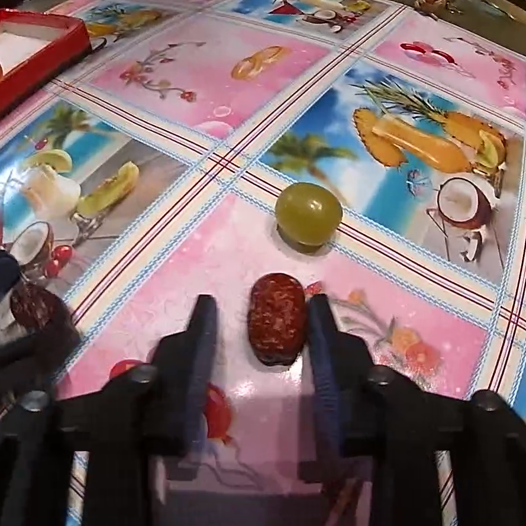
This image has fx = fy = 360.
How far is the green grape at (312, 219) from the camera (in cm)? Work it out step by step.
Physical size ≈ 2.6 cm
Edges: (275, 203), (337, 230)
Size in pixels = √((337 − 275)² + (230 − 203)²) = 68 px
Depth = focal length × physical size / size in pixels = 360 × 2.6 / 68 = 13.8 cm
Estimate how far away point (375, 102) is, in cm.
20.4
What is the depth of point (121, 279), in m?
0.136
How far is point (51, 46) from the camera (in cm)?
21.1
